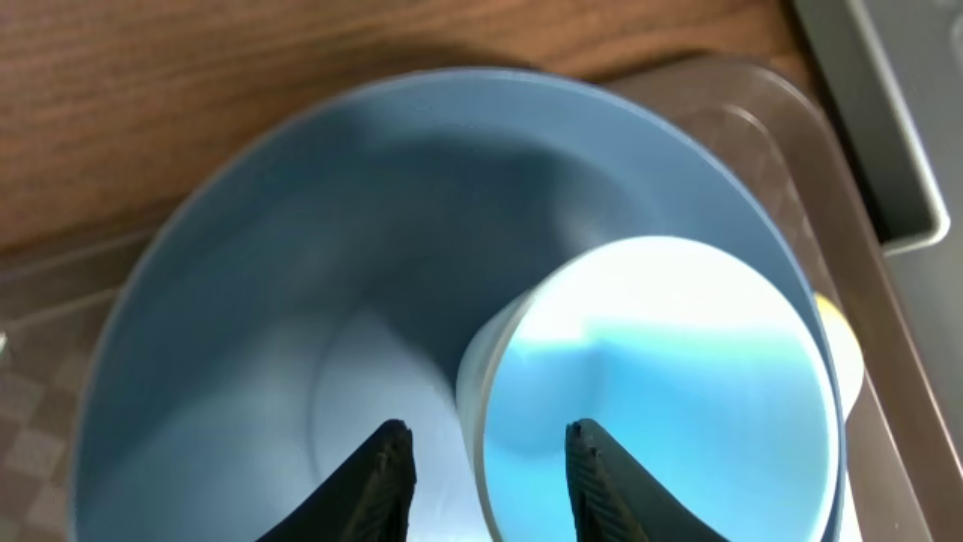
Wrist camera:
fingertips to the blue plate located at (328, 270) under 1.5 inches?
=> No.
